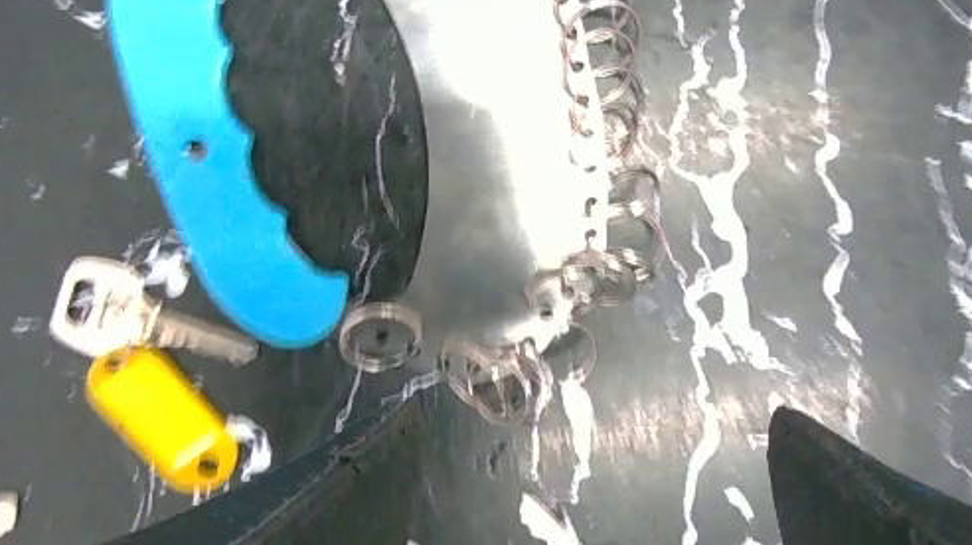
If the camera were level and pointing due south, would the metal key at column 101, row 314 be toward the west or east? Answer: east
To spot the metal key at column 101, row 314 near the end of an edge-to-edge sweep of the photo, should the sweep begin at the right or left edge? Answer: right
